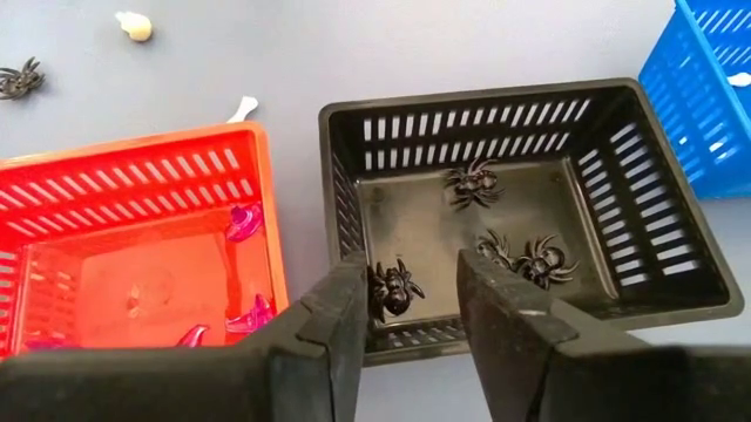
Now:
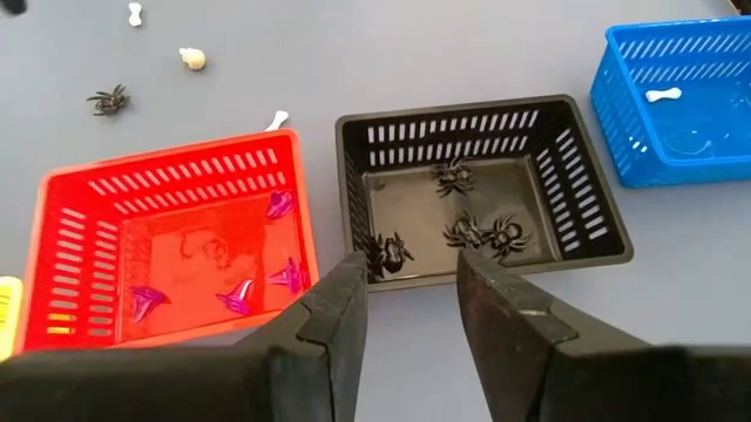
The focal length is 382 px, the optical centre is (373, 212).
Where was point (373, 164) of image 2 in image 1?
[369, 168]
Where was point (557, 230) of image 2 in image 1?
[610, 256]
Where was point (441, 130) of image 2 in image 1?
[461, 124]
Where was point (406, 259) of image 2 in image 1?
[414, 296]
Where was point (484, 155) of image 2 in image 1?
[511, 157]
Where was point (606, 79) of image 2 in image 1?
[667, 60]
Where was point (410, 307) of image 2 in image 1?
[420, 363]
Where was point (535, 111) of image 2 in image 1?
[586, 100]
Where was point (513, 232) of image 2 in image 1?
[552, 259]
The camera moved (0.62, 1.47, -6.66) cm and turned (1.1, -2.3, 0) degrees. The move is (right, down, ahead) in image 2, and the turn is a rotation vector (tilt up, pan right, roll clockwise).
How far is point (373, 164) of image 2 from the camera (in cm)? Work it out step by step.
In image 1: (369, 168)
Lens distortion: small
Corrected for the turn = (369, 168) rotated by (-1.1, 2.3, 0) degrees = (384, 175)
Parallax in x = 384 - 373 = 11 px
Pixels from centre = 384 - 373 = 11 px
Depth = (focal length * move right - pixels from centre * move ahead) / parallax = (382 * 0.62 - 11 * (-6.66)) / 11 = (236.84 - (-73.26)) / 11 = 310.1 / 11 = 28.2 cm
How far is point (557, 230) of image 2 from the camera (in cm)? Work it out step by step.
In image 1: (610, 256)
Lens distortion: small
Corrected for the turn = (610, 256) rotated by (-1.1, 2.3, 0) degrees = (632, 265)
Parallax in x = 632 - 557 = 75 px
Pixels from centre = 632 - 373 = 259 px
Depth = (focal length * move right - pixels from centre * move ahead) / parallax = (382 * 0.62 - 259 * (-6.66)) / 75 = (236.84 - (-1724.94)) / 75 = 1961.78 / 75 = 26.2 cm
